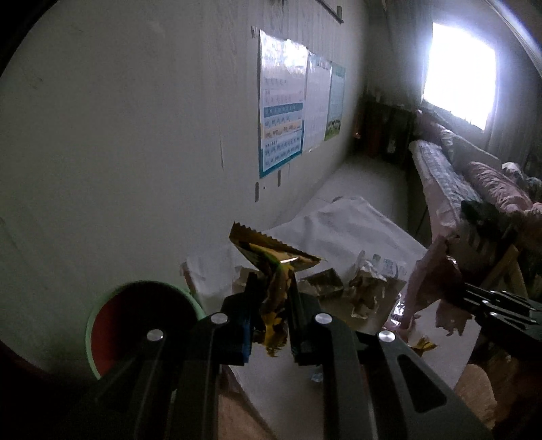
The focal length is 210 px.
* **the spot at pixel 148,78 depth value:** 11.4 in
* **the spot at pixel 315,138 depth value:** 45.6 in
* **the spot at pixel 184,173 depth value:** 19.4 in
